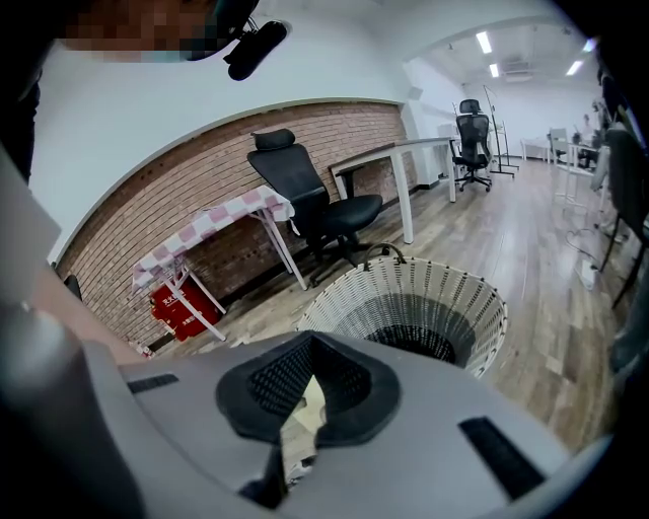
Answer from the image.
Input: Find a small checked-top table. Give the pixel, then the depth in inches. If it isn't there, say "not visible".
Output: <216, 217>, 24.5 in
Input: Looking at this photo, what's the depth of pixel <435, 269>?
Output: ~12.9 in
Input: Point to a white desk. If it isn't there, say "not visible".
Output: <395, 162>
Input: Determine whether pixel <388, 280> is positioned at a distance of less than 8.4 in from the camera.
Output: No
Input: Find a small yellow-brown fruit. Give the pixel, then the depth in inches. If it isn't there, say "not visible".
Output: not visible
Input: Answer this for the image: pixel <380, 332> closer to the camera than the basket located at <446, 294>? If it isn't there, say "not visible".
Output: No
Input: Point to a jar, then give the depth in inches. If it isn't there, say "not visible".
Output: not visible
